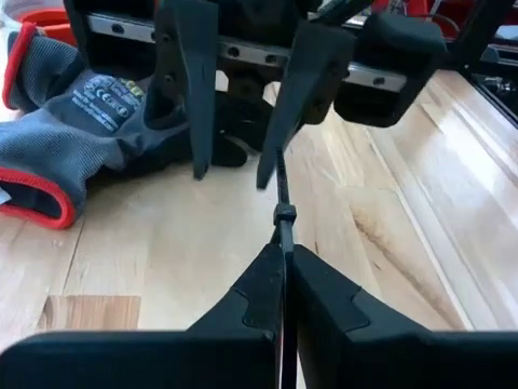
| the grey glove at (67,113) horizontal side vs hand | Left. |
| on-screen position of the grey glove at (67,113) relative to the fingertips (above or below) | Above. |
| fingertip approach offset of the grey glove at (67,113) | 5.7 inches. |
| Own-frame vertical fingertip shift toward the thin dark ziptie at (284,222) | Up. |
